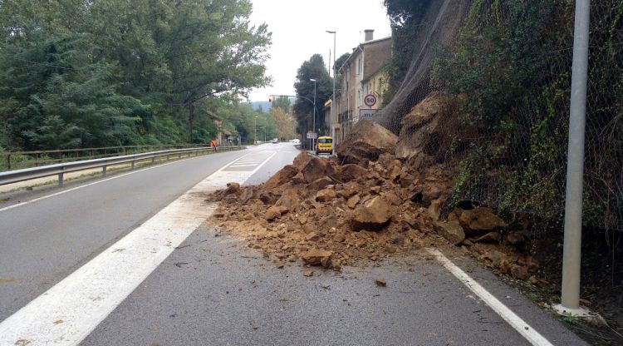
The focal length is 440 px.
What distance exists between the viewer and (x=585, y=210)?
4.53 meters

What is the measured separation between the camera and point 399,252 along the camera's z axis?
5793 millimetres

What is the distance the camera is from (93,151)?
85.8ft

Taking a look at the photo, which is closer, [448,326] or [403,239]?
[448,326]

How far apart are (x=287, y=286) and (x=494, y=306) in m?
2.01

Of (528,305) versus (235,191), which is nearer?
(528,305)

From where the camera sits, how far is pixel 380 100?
2939 cm

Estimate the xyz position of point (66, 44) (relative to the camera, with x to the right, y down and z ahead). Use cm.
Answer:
(-1402, -735, 2517)

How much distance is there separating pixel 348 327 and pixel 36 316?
8.79ft

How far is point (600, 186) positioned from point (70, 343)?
5190mm

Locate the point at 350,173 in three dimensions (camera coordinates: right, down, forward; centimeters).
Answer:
(81, 1, 927)

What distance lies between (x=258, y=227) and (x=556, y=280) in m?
4.23

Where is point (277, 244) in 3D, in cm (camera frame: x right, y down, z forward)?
(-48, 99, 614)

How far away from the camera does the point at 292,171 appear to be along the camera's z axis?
429 inches

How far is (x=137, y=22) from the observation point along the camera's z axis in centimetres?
3553

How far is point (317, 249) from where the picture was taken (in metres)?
5.62

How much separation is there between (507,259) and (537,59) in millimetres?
2564

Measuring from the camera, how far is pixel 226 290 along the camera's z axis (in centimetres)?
447

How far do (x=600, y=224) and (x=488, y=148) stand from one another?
2.26 m

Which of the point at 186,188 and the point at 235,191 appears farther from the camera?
the point at 186,188

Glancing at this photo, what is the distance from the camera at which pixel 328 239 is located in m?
6.12

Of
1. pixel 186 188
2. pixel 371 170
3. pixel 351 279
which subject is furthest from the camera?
pixel 186 188

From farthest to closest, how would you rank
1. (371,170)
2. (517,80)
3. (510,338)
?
(371,170) → (517,80) → (510,338)
